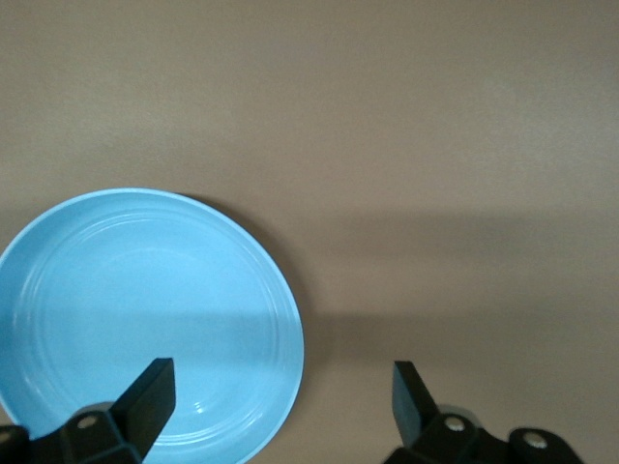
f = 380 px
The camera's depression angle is 82 degrees.
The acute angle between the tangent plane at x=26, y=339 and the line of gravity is 66 degrees.
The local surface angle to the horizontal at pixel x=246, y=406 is 20 degrees.
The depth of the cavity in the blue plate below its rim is 0.7 inches.
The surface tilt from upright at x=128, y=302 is 89 degrees.
